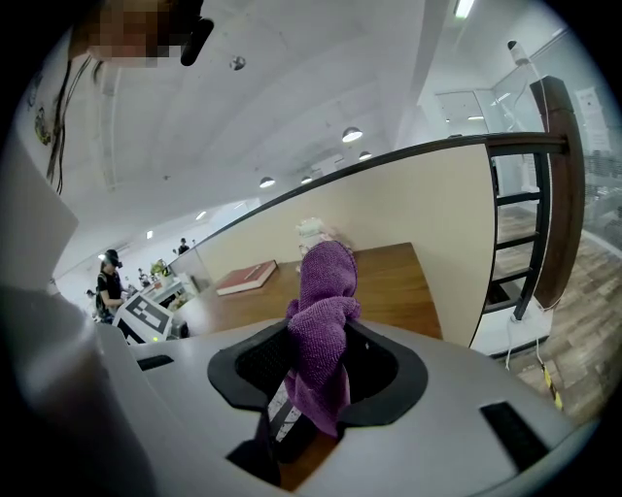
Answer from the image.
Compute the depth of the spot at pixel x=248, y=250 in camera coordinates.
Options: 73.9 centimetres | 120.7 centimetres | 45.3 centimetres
73.9 centimetres
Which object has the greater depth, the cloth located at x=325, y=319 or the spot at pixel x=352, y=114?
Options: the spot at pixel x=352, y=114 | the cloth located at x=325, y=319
the spot at pixel x=352, y=114
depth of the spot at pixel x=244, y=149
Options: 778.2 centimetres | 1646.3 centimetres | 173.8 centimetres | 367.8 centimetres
367.8 centimetres
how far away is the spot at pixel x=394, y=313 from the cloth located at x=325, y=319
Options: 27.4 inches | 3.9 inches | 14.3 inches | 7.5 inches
7.5 inches
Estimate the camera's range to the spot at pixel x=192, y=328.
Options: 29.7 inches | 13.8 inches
13.8 inches
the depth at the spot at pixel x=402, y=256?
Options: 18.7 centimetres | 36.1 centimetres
36.1 centimetres
